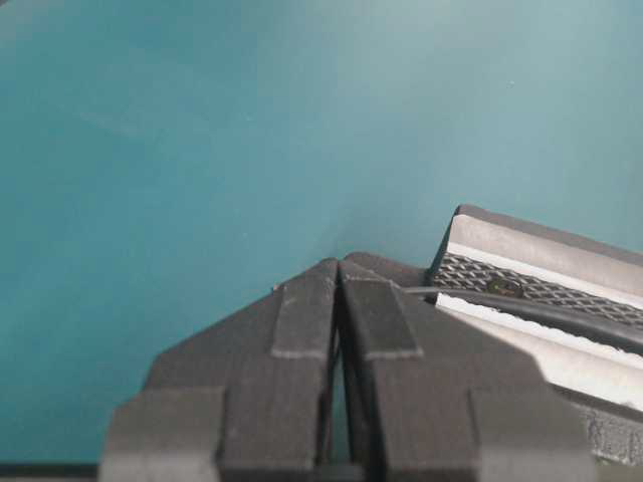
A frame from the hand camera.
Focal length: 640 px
Please verify whether the lens is less than 28in from the surface at x=563, y=206. yep
depth from camera for the surface at x=37, y=98 ~12.2in
Need the farther of the surface at x=167, y=289 and the surface at x=363, y=116 from the camera. the surface at x=363, y=116
what depth is the surface at x=203, y=105 at ~12.5in
In this picture, how far from the camera is the surface at x=290, y=219? ~11.0in
